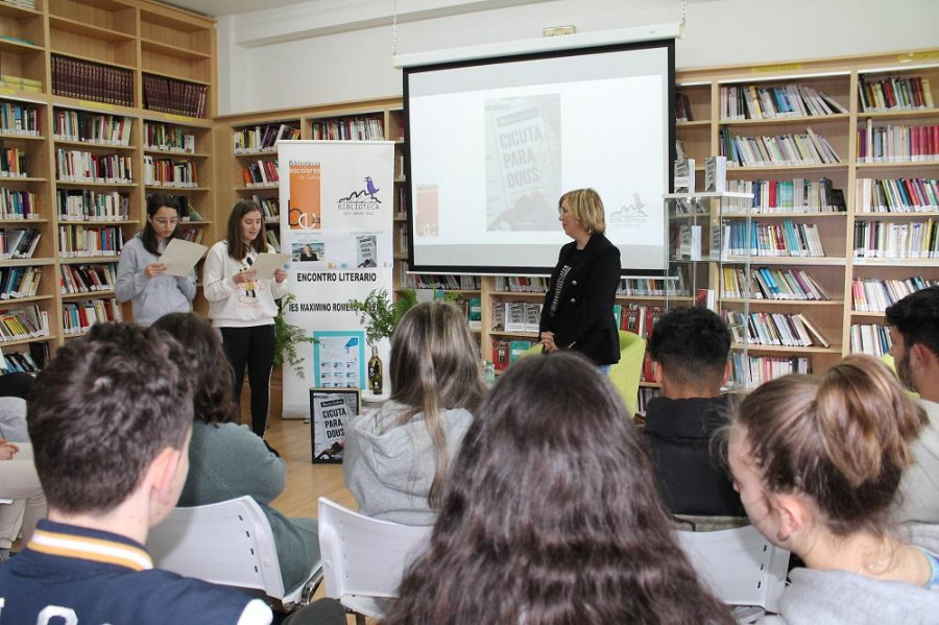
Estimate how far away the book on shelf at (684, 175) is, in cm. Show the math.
Edges: (684, 158), (684, 193)
Actual size ≈ 20.3 cm
Size in pixels = 193 - 158 = 35 px
Focal length ≈ 750 px
Depth = focal length · actual size / size in pixels = 750 · 20.3 / 35 = 435.0 cm
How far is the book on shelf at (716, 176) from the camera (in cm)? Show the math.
Edges: (715, 156), (715, 192)
Actual size ≈ 20.0 cm
Size in pixels = 192 - 156 = 36 px
Depth = focal length · actual size / size in pixels = 750 · 20.0 / 36 = 416.7 cm
